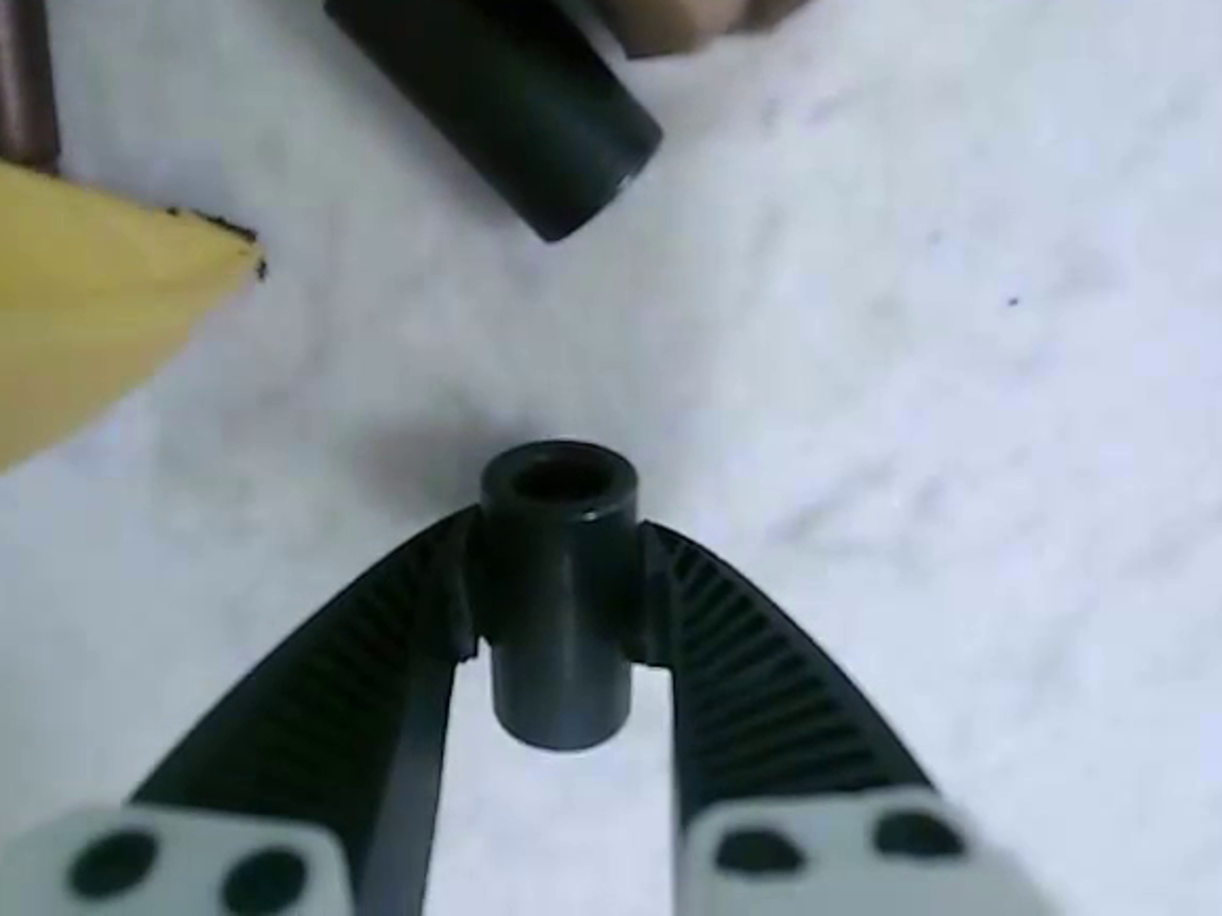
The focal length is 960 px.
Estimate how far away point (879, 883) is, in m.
0.07
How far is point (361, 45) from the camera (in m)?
0.10
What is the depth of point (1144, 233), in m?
0.12
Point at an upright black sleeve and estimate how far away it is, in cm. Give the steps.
Pixel: (560, 642)
Edge pixels: (560, 441), (570, 749)
Span in pixels = sqrt((570 - 560)**2 + (749 - 441)**2) = 308 px
Real span ~ 3.7 cm
Depth = focal length * real span / span in pixels = 960 * 3.7 / 308 = 11.5 cm
